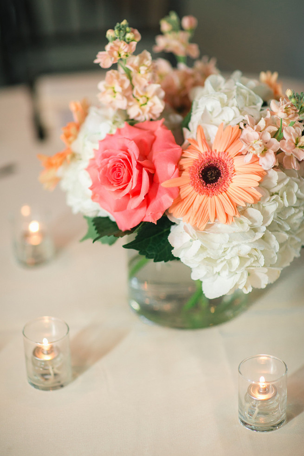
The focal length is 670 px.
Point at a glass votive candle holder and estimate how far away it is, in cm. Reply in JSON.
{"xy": [262, 393], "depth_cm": 59.7}
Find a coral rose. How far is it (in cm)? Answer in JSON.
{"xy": [135, 173], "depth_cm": 58.8}
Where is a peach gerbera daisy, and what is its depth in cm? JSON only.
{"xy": [215, 179], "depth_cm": 60.1}
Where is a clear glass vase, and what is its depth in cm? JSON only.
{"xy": [176, 296], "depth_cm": 70.1}
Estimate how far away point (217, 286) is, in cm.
62.1
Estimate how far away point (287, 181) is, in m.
0.595
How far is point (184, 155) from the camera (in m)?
0.616
